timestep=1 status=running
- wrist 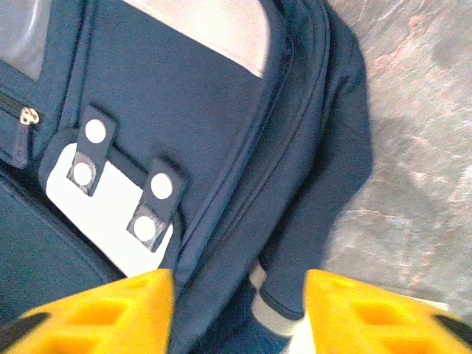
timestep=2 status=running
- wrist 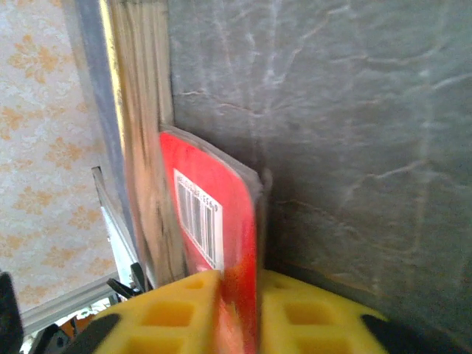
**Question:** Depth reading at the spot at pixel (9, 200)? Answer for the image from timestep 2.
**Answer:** 44.3 cm

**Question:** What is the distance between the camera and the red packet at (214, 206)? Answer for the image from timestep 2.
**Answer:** 9.0 cm

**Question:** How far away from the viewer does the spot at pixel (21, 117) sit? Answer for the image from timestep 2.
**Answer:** 39.7 cm

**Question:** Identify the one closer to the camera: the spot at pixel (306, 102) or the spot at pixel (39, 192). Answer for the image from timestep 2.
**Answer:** the spot at pixel (306, 102)

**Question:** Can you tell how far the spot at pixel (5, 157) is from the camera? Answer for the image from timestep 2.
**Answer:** 41.0 cm

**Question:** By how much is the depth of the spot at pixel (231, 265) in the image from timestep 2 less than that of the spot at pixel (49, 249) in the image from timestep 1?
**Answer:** 10.5 cm

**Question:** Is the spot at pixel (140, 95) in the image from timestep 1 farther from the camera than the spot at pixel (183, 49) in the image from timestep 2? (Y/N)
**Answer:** Y

